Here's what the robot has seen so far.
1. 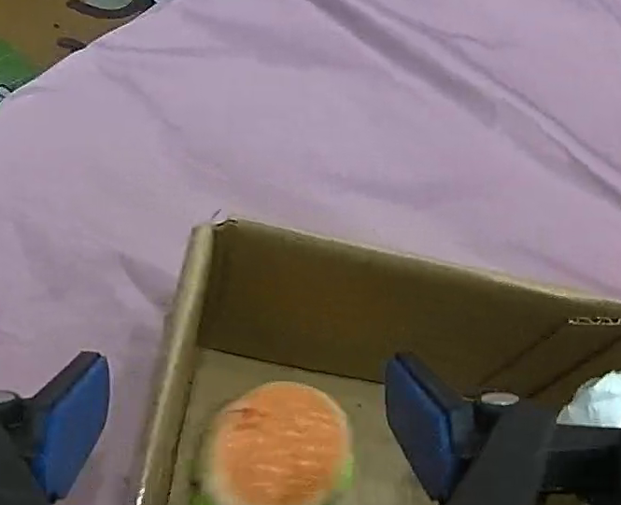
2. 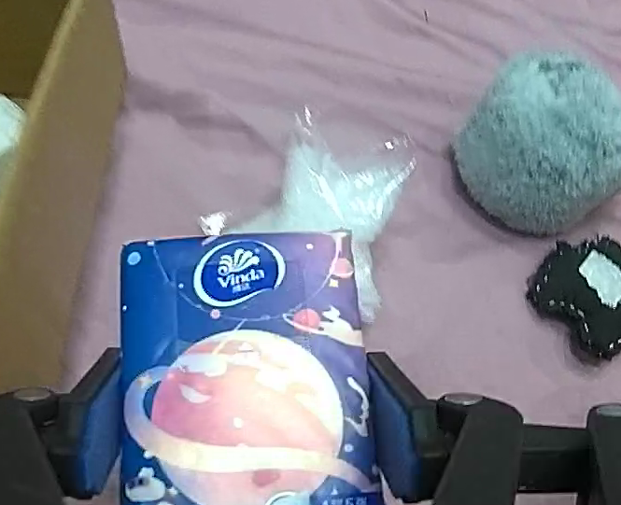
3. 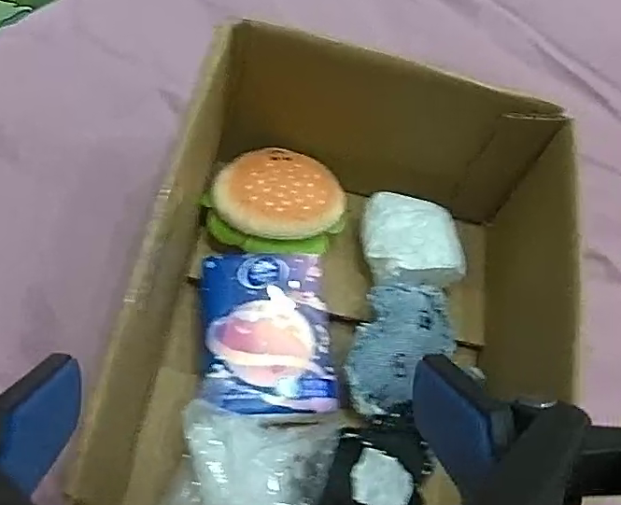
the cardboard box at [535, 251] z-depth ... 28.6 centimetres
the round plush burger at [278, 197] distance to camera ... 30.4 centimetres
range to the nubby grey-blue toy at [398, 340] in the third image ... 29.0 centimetres
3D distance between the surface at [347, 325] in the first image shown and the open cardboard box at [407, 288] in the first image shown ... 3.1 centimetres
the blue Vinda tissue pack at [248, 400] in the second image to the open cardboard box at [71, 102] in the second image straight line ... 15.2 centimetres
